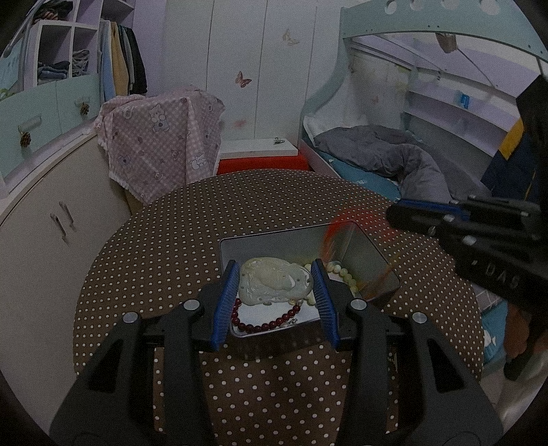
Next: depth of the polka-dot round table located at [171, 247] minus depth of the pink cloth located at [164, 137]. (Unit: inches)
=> around -21.5 inches
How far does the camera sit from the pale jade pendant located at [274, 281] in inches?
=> around 4.4 inches
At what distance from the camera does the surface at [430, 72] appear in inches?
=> around 49.7 inches
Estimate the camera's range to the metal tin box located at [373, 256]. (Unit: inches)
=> around 7.3 inches
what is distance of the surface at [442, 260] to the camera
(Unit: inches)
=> around 10.1 inches
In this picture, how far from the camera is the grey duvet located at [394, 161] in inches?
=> around 41.4 inches
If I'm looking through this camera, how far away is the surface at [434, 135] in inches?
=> around 55.8 inches
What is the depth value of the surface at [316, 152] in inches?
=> around 56.0 inches
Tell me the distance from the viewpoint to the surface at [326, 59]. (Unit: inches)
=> around 52.6 inches
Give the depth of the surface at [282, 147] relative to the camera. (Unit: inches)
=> around 58.0 inches
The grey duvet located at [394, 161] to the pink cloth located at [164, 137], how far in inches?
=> around 46.8 inches
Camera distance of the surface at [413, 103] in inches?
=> around 61.7 inches
